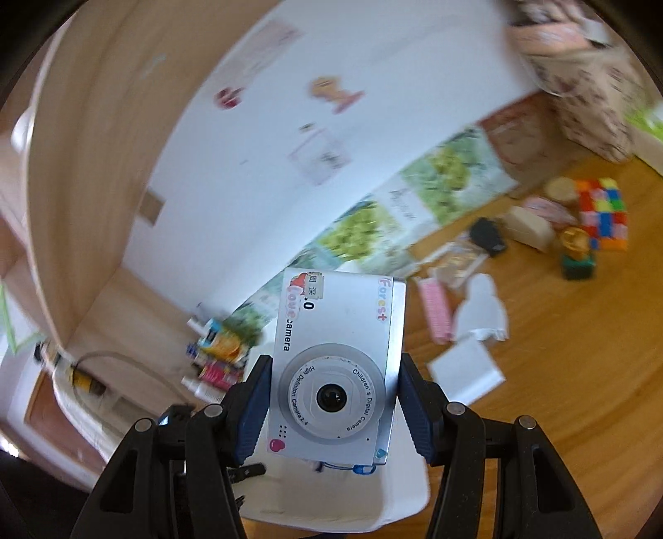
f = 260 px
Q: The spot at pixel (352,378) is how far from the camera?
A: 9.8 centimetres
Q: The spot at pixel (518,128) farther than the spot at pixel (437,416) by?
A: 19.9 centimetres
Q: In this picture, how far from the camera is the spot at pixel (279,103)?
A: 29.5 centimetres
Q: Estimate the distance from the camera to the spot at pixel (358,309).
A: 10.8 centimetres
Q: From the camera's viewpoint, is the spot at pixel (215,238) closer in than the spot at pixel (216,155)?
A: no
